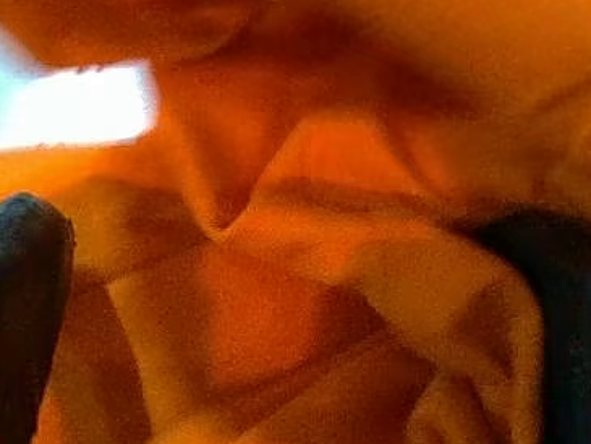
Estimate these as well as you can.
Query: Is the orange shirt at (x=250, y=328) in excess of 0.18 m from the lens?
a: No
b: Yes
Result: a
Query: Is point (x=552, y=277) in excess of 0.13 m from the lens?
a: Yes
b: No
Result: b
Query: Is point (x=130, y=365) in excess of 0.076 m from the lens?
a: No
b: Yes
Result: b
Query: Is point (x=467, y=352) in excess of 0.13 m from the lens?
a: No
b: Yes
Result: a
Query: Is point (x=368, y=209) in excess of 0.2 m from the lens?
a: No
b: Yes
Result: a
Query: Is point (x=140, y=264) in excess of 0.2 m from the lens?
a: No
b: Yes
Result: a
